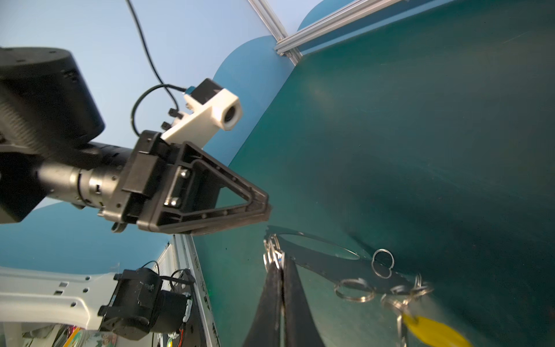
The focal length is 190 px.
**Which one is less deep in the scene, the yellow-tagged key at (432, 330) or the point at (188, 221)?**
The point at (188, 221).

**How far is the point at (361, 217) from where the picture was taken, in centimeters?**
Roughly 27.2 centimeters.

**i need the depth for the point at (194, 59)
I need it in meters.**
Roughly 0.612 meters.

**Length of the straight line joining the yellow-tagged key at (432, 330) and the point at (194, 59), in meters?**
Roughly 0.738 meters.

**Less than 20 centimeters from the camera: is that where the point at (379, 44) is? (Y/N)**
N.

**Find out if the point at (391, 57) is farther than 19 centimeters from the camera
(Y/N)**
Y.

